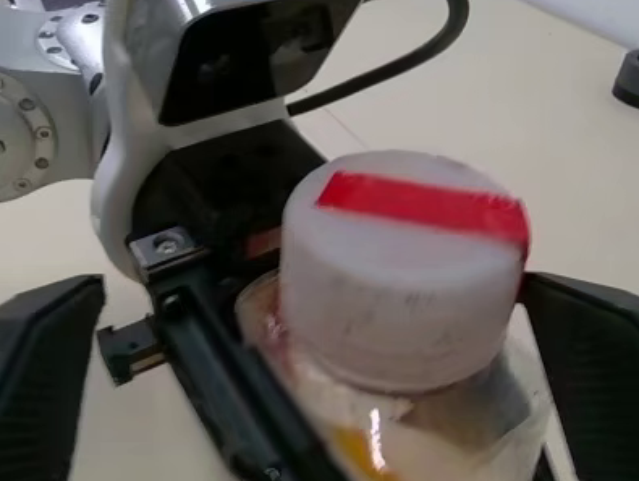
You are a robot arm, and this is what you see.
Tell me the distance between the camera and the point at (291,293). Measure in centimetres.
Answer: 11.2
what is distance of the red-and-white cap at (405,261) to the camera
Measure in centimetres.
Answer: 9.8
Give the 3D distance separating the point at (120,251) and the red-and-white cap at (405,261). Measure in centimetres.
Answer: 10.6
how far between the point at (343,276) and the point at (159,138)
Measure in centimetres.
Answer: 7.8
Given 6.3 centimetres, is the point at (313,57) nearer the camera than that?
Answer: no
